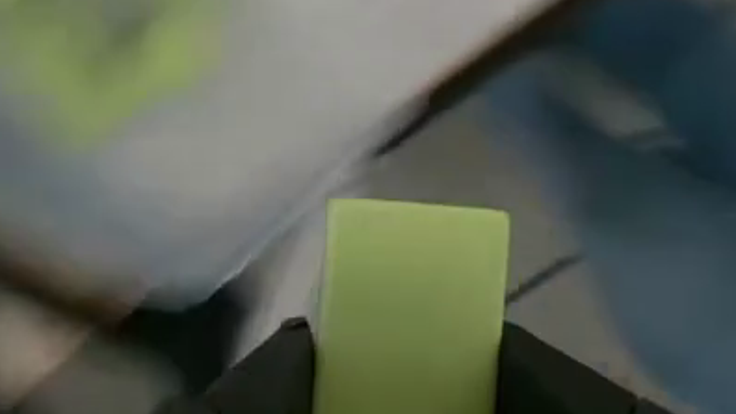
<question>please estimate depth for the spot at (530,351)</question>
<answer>Approximately 9.0 cm.</answer>
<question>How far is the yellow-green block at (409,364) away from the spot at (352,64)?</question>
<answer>Approximately 22.5 cm.</answer>
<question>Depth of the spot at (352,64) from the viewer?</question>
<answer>Approximately 29.4 cm.</answer>
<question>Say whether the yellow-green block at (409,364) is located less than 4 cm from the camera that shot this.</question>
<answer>No.</answer>
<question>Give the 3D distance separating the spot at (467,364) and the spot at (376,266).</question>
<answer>Approximately 2.0 cm.</answer>
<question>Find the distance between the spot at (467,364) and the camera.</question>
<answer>Approximately 9.0 cm.</answer>
